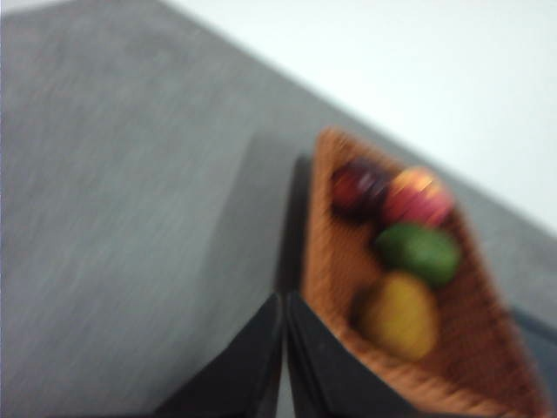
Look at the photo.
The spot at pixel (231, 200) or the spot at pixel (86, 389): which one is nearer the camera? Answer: The spot at pixel (86, 389).
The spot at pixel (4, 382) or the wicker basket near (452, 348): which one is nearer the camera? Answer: The spot at pixel (4, 382).
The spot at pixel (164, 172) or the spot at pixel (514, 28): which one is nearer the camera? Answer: The spot at pixel (164, 172).
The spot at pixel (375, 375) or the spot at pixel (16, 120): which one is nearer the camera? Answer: The spot at pixel (375, 375).
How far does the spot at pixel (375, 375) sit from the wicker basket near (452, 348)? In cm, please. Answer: 30.5 cm.
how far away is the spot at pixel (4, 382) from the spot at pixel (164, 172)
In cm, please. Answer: 19.9 cm.
